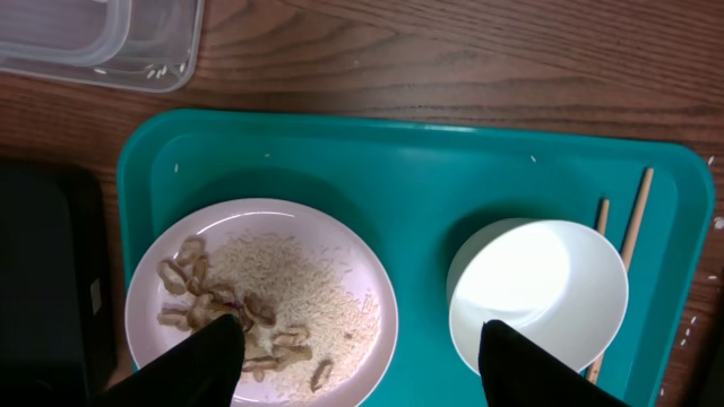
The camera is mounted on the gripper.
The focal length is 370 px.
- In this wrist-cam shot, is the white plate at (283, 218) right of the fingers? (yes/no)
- no
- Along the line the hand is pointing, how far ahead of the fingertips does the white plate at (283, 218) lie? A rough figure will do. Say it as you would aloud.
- fifteen centimetres
